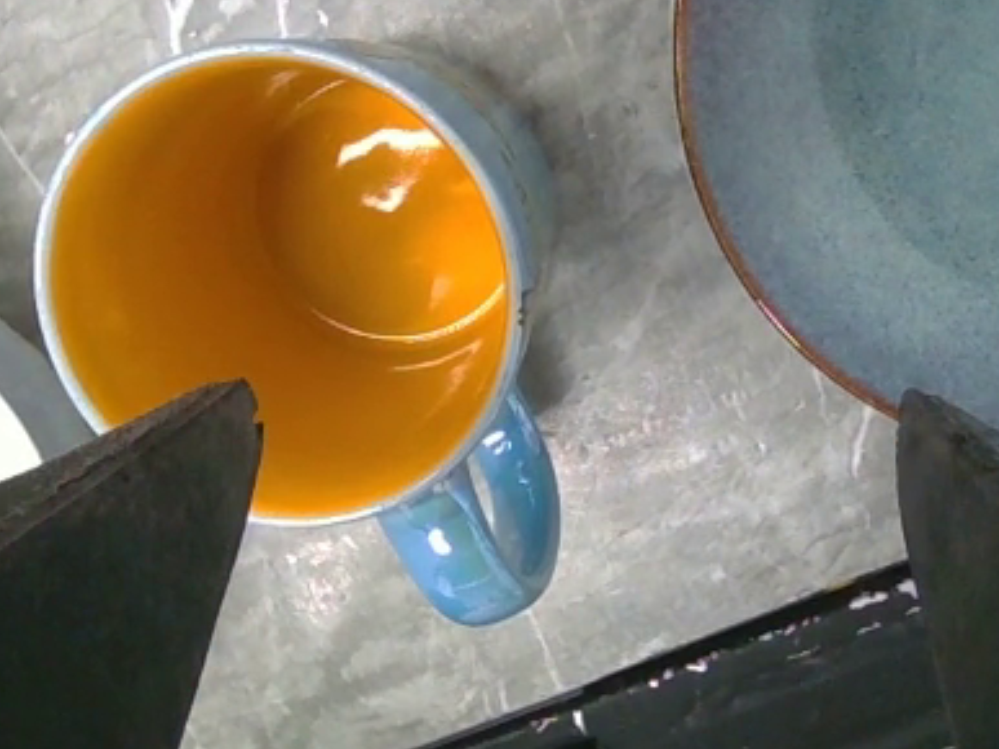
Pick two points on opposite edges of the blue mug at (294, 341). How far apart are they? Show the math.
Physical span ≈ 8.4 cm
Endpoints: (285, 42), (301, 522)
Span in pixels = √((301 - 285)² + (522 - 42)²) = 480 px
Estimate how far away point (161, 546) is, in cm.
11.8
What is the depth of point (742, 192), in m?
0.28
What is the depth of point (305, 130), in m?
0.29
